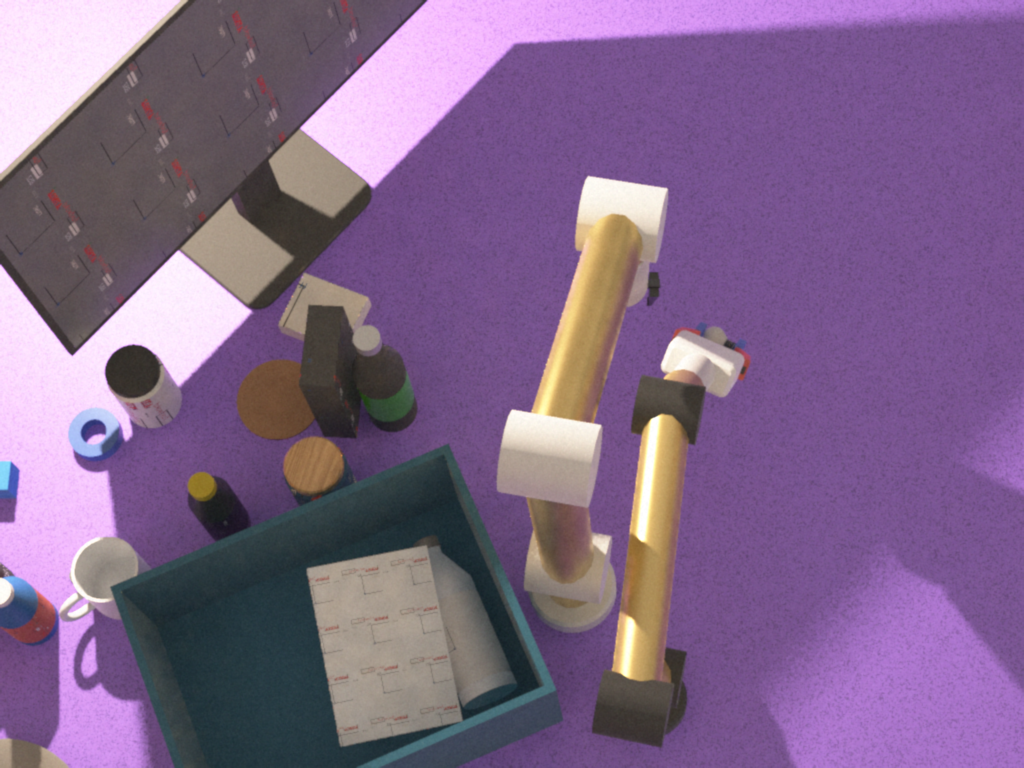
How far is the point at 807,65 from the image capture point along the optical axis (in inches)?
98.12

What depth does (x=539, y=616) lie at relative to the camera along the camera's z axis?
2.25m

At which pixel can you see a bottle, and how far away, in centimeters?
[383, 382], 221.7 centimeters

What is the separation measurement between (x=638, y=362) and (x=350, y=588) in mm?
453

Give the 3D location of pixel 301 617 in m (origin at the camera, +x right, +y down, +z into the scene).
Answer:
(-0.245, 0.271, 2.283)

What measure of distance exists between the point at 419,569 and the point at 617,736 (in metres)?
0.44

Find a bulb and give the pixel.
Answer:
(718, 337)

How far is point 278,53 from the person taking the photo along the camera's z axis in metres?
2.21

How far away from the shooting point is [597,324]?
1890mm

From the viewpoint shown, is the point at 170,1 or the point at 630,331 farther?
the point at 170,1

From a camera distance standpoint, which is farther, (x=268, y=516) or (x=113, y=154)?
(x=268, y=516)

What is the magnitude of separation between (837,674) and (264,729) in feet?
2.14

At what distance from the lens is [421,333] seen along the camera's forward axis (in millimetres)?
2400

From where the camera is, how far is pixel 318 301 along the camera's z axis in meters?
2.39

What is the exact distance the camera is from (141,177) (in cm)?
214.8

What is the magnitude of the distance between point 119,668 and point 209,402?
0.34 m

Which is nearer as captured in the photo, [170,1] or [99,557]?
[99,557]

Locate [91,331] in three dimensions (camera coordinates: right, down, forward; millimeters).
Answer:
(-488, -61, 2282)

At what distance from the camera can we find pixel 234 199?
7.917 feet
